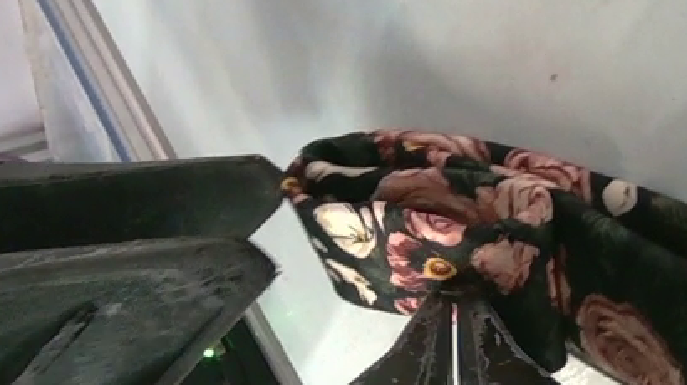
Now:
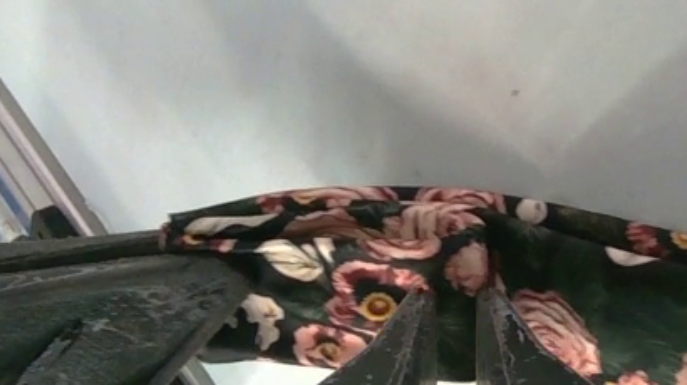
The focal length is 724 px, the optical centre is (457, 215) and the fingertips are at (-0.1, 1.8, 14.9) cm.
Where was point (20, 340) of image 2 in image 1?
[36, 320]
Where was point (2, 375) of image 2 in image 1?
[19, 355]
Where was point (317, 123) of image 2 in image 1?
[373, 100]
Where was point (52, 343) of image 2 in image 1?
[65, 326]
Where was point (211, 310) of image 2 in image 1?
[228, 298]
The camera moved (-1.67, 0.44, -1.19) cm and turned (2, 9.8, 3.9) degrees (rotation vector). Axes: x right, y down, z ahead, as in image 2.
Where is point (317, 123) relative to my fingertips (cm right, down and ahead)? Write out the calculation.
Match in image 1: (373, 100)
Lens distortion: small
Without the rotation = (373, 100) rotated by (-2, -9.8, -3.9) degrees = (237, 133)
Parallax in x = 237 - 317 = -80 px
Pixels from centre = 237 - 457 = -220 px
Depth = (focal length * move right - pixels from centre * move ahead) / parallax = (724 * (-1.67) - (-220) * (-1.19)) / (-80) = (-1209.08 - 261.8) / (-80) = -1470.88 / (-80) = 18.4 cm
Right of the camera = (x - centre x) * depth / focal length = (317 - 457) * 18.4 / 724 = -3.6 cm
Down from the camera = (y - centre y) * depth / focal length = (123 - 215) * 18.4 / 724 = -2.3 cm
Offset = (right, down, depth) - fingertips = (-3.6, -2.3, 18.4) - (-0.1, 1.8, 14.9) = (-3.5, -4.1, 3.5) cm
Between the fingers? no
